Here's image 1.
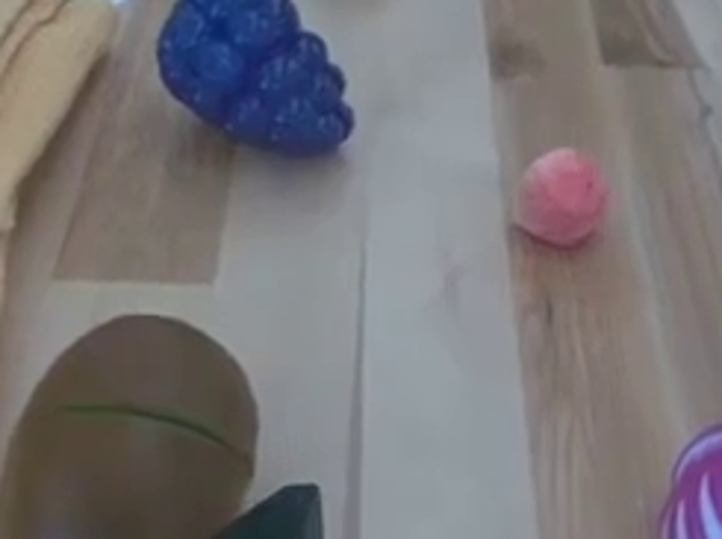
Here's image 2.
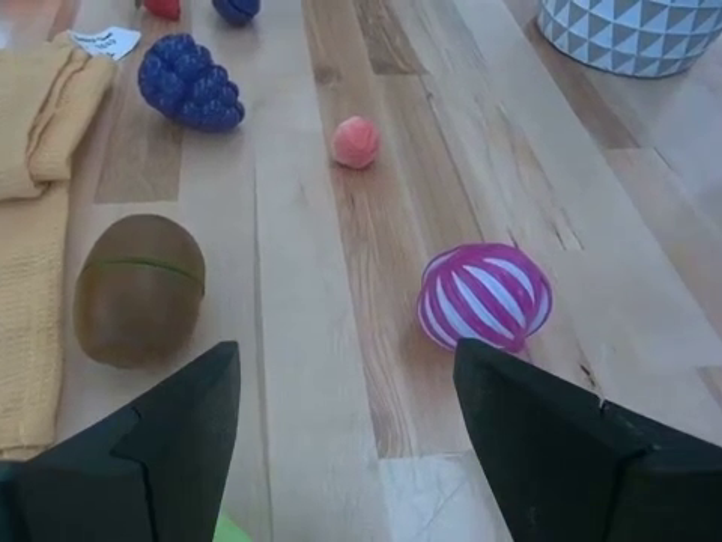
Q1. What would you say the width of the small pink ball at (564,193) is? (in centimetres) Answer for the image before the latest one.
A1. Roughly 2.6 centimetres.

